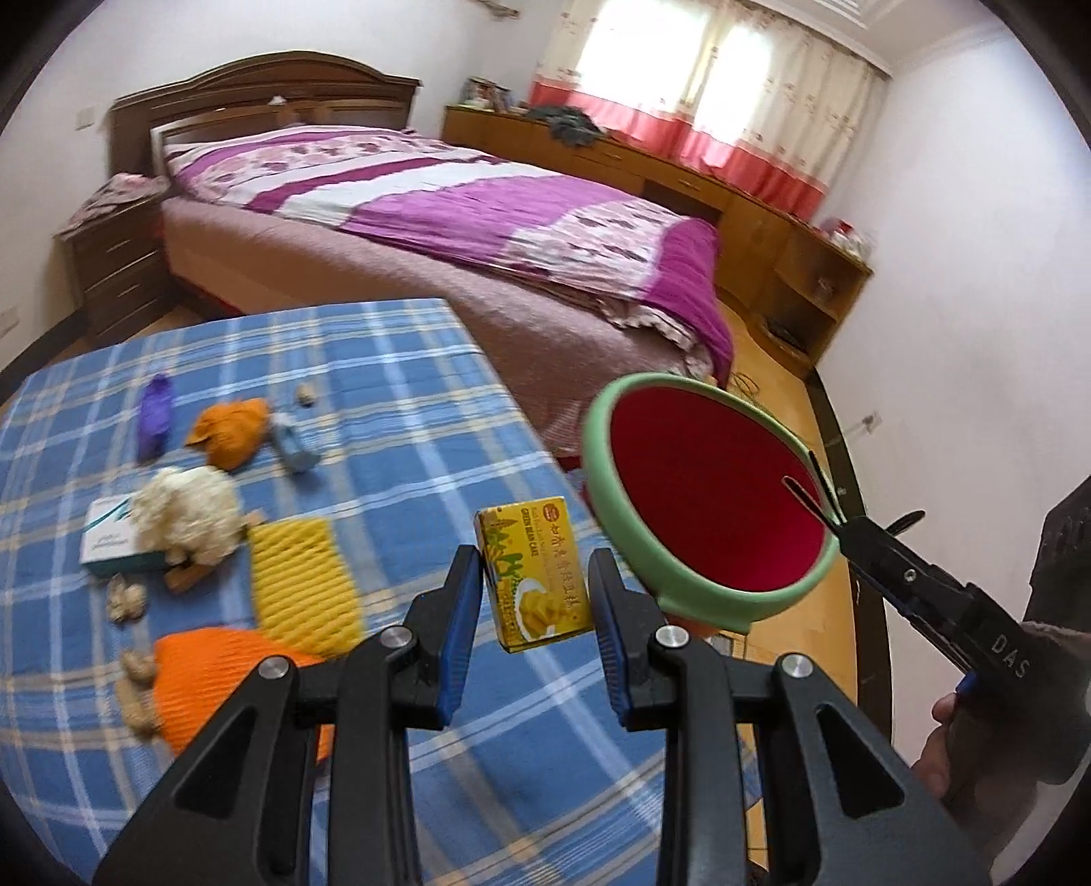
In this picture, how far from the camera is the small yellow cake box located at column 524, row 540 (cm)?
Maybe 11.6 centimeters.
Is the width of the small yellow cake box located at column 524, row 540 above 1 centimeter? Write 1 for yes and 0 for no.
1
